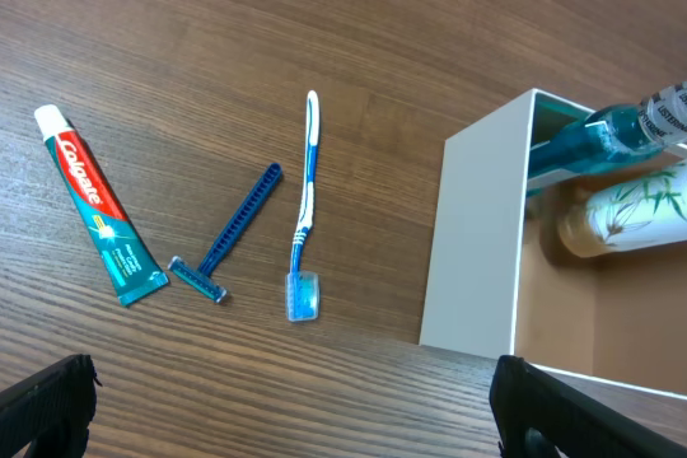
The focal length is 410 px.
How do I get my jaws over to the blue mouthwash bottle at (624,134)? Need all three directions. Use m.

right by 0.197, up by 0.016 and forward by 0.175

how far from the Colgate toothpaste tube at (138,275) are the gripper tips right now
Use m. Digits only.

0.218

Tell me whether the blue disposable razor at (197,277) is left or right of the end effector.

left

